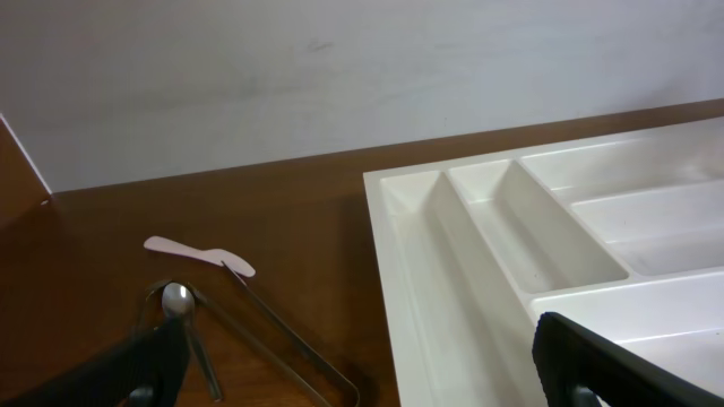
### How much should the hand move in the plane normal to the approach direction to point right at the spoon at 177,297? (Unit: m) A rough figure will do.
left: 0.17; down: 0.16

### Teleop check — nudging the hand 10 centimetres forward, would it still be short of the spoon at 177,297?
yes

